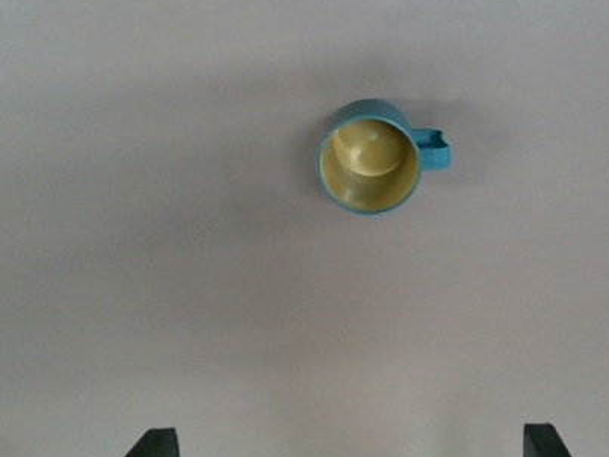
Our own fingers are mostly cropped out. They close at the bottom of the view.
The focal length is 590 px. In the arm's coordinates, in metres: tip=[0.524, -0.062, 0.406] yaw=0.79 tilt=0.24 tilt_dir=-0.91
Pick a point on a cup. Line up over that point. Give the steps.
Cup: at (372, 161)
Where the gripper would land: (387, 135)
Gap right in the picture ≈ -0.015 m
Gap up in the picture ≈ -0.025 m
Picture right, in the arm's axes = (cos(yaw), sin(yaw)) = (cos(0.79), sin(0.79)) = (0.704, 0.710)
Picture up, in the arm's axes = (-sin(yaw), cos(yaw)) = (-0.710, 0.704)
Move = gap right * picture right + gap up * picture up = -0.015 * (0.704, 0.710) + (-0.025) * (-0.710, 0.704) = (0.007, -0.028) m
Goal = tip + move = (0.524, -0.062) + (0.007, -0.028) = (0.531, -0.090) m
Distance to move = sqrt(0.007^2 + (-0.028)^2) = 0.029 m
Lined up already (within 0.02 m)? 0.029 >= 0.02, so no
